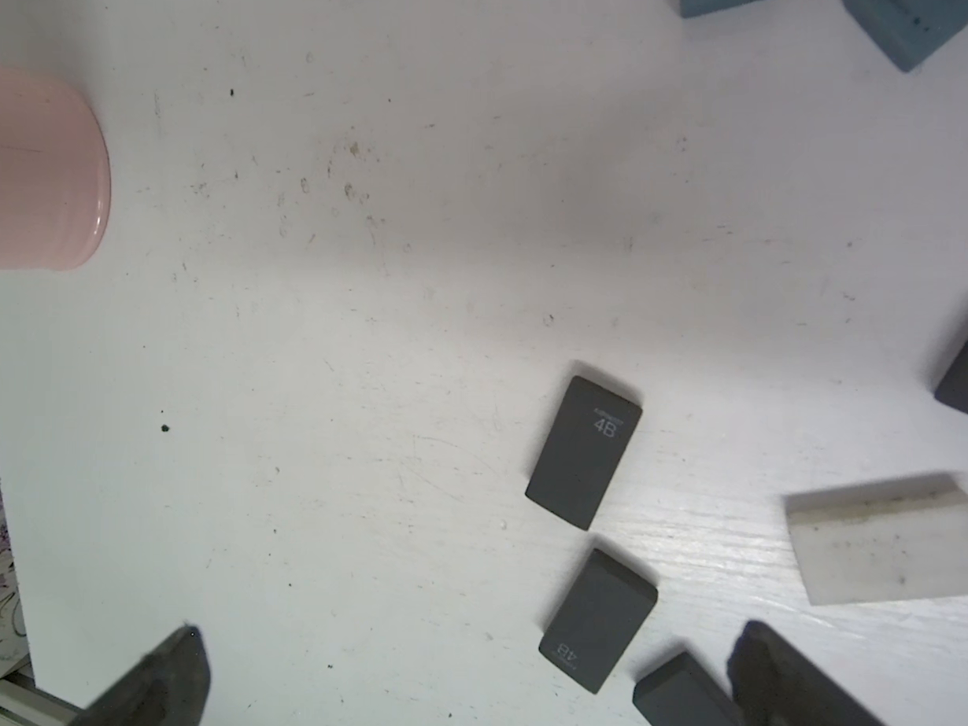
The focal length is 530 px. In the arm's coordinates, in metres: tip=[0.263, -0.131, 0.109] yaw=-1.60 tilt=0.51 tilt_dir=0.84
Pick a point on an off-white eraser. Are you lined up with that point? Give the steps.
Off-white eraser: at (876, 550)
Where the gripper would land: (579, 471)
Error right in the image ≈ 0.083 m
Error up in the image ≈ -0.010 m
Image right, in the arm's axes = (cos(yaw), sin(yaw)) = (cos(-1.60), sin(-1.60)) = (-0.029, -1.000)
Image up, in the arm's axes = (-sin(yaw), cos(yaw)) = (1.000, -0.029)
Move = error right × image right + error up × image up = 0.083 × (-0.029, -1.000) + (-0.010) × (1.000, -0.029) = (-0.012, -0.083) m
Target = tip + move = (0.263, -0.131) + (-0.012, -0.083) = (0.251, -0.214) m
Length of the move = √((-0.012)² + (-0.083)²) = 0.084 m
Lined up (within 0.02 m)? 0.084 ≥ 0.02, so no
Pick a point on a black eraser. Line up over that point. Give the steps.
Black eraser: at (598, 416)
Where the gripper would land: (579, 471)
Error right in the image ≈ 0.005 m
Error up in the image ≈ 0.019 m
Image right, in the arm's axes = (cos(yaw), sin(yaw)) = (cos(-1.60), sin(-1.60)) = (-0.029, -1.000)
Image up, in the arm's axes = (-sin(yaw), cos(yaw)) = (1.000, -0.029)
Move = error right × image right + error up × image up = 0.005 × (-0.029, -1.000) + 0.019 × (1.000, -0.029) = (0.019, -0.006) m
Target = tip + move = (0.263, -0.131) + (0.019, -0.006) = (0.282, -0.137) m
Length of the move = √(0.019² + (-0.006)²) = 0.01992 m
Lined up before moving (within 0.02 m)? 0.01992 < 0.02, so yes
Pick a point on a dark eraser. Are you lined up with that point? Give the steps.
Dark eraser: at (608, 603)
Where the gripper would land: (579, 471)
Error right in the image ≈ 0.011 m
Error up in the image ≈ -0.044 m
Image right, in the arm's axes = (cos(yaw), sin(yaw)) = (cos(-1.60), sin(-1.60)) = (-0.029, -1.000)
Image up, in the arm's axes = (-sin(yaw), cos(yaw)) = (1.000, -0.029)
Move = error right × image right + error up × image up = 0.011 × (-0.029, -1.000) + (-0.044) × (1.000, -0.029) = (-0.044, -0.010) m
Target = tip + move = (0.263, -0.131) + (-0.044, -0.010) = (0.219, -0.141) m
Length of the move = √((-0.044)² + (-0.010)²) = 0.045 m
Lined up (within 0.02 m)? 0.045 ≥ 0.02, so no
